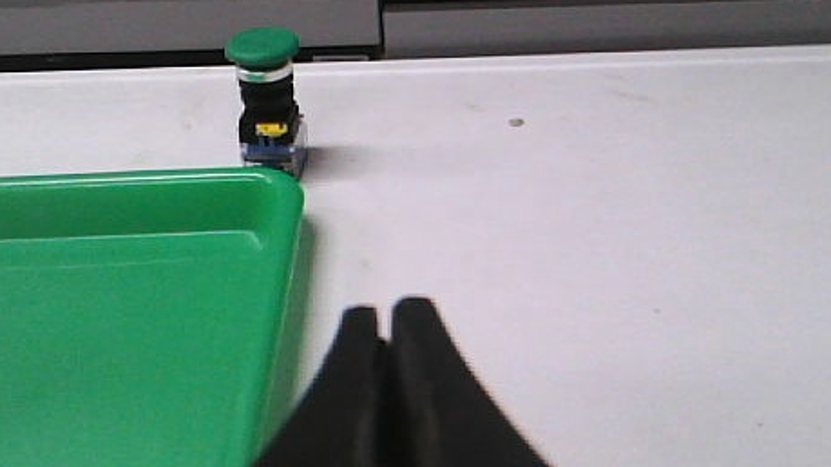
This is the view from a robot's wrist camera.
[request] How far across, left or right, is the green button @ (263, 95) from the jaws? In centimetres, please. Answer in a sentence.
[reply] The left-right offset of the green button @ (263, 95) with respect to the end effector is 6.6 centimetres to the left.
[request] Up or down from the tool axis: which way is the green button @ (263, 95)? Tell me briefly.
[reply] Go down.
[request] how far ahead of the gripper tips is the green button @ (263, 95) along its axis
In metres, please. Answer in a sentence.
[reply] Along the gripper's pointing direction, the green button @ (263, 95) lies ahead of the fingertips by 0.335 metres.
